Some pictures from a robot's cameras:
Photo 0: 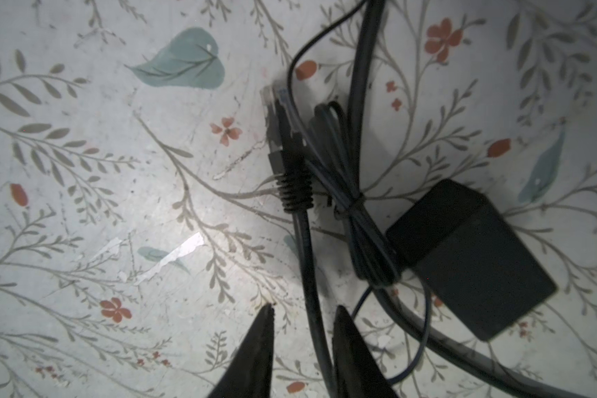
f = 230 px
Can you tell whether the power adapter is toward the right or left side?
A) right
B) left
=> A
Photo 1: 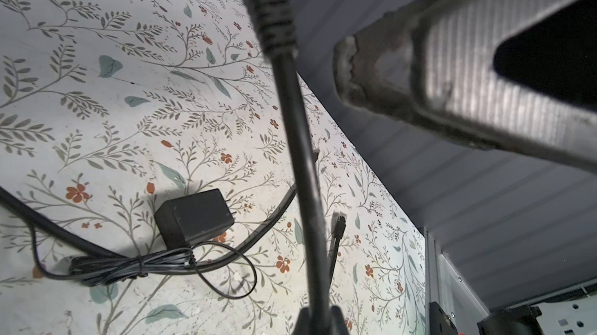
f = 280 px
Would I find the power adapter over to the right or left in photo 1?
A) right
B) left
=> B
